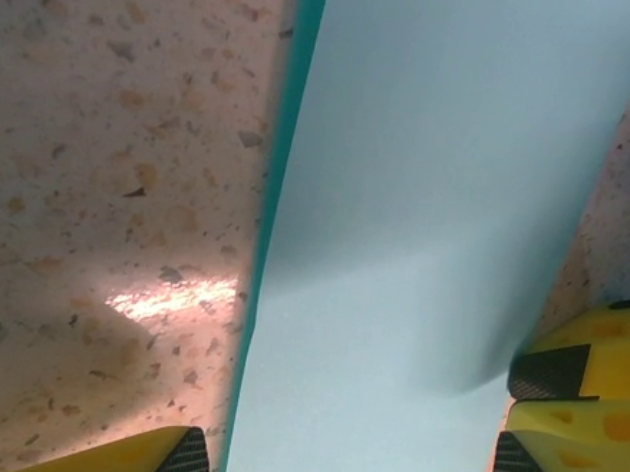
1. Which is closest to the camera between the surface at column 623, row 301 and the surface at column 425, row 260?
The surface at column 425, row 260
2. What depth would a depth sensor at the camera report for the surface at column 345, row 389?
12.8 cm
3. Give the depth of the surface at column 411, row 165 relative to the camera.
11.3 cm
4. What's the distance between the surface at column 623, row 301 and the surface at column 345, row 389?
10.1 cm
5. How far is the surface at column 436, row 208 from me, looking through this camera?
12.1 cm
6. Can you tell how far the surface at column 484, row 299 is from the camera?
14.3 cm
